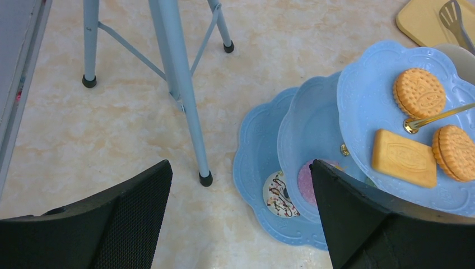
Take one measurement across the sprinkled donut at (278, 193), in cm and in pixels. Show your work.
True size: about 6.2 cm
Edges: (269, 176), (286, 217)
Size in pixels = sqrt((286 - 269)^2 + (217 - 176)^2) = 44 px
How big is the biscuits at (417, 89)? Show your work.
True size: about 4.6 cm
Edges: (412, 68), (425, 117)
Size in pixels = sqrt((425 - 412)^2 + (117 - 68)^2) = 51 px
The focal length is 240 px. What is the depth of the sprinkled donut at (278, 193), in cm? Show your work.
Depth = focal length * true size / size in pixels = 240 * 6.2 / 44 = 33.8 cm
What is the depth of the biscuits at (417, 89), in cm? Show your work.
Depth = focal length * true size / size in pixels = 240 * 4.6 / 51 = 21.6 cm
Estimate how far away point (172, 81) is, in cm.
32.5
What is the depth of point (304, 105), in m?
0.292
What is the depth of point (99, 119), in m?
0.375
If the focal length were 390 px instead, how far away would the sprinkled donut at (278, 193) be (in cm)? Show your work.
Depth = focal length * true size / size in pixels = 390 * 6.2 / 44 = 55.0 cm
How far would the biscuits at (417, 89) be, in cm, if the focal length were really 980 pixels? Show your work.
Depth = focal length * true size / size in pixels = 980 * 4.6 / 51 = 88.4 cm
